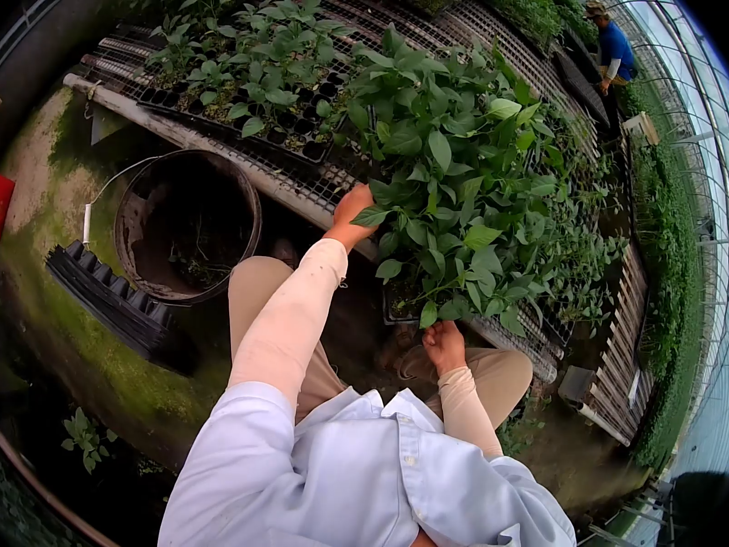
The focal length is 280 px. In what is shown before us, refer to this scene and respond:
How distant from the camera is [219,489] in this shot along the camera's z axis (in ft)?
0.436

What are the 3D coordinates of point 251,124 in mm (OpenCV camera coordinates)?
(-180, -245, 383)

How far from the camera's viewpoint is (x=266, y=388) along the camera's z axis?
0.806 feet

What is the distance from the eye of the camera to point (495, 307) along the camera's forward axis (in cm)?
40.6

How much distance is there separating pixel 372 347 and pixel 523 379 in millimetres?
490

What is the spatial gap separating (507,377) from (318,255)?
45.8 centimetres

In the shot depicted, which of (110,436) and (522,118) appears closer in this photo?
(522,118)

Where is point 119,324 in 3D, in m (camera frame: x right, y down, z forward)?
(-0.327, 0.067, 0.264)

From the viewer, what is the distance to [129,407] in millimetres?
643

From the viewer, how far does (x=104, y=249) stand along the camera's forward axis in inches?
25.50

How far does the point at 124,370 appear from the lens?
2.136ft

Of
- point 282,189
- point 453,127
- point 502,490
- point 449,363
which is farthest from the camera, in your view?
point 282,189

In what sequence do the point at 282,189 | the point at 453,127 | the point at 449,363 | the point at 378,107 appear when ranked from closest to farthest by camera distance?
the point at 453,127 → the point at 378,107 → the point at 449,363 → the point at 282,189

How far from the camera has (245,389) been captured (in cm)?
23.4

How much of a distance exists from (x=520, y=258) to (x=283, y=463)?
0.481m

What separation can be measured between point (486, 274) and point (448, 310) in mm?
85

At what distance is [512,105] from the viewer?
35.2 centimetres

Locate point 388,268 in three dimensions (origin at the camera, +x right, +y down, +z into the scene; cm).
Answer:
(4.0, -0.9, 47.3)

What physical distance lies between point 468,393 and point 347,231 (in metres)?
0.361

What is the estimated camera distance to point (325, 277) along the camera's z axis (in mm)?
365

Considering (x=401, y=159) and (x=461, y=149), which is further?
(x=401, y=159)

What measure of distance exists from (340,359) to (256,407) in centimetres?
63.6
